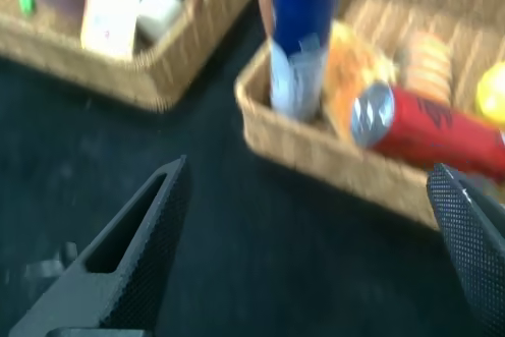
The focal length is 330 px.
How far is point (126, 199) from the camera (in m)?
0.33
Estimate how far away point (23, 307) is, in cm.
28.8
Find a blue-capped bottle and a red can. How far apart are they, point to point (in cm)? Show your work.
Blue-capped bottle: at (301, 15), depth ≈ 24.2 cm
Red can: at (405, 126), depth ≈ 24.1 cm
Gap in the image plane ≈ 11.1 cm
Depth gap = 24.2 - 24.1 = 0.1 cm
Distance = √(gap in the image plane² + depth gap²) = √(11.1² + 0.1²) = 11.1 cm
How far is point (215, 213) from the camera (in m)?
0.32
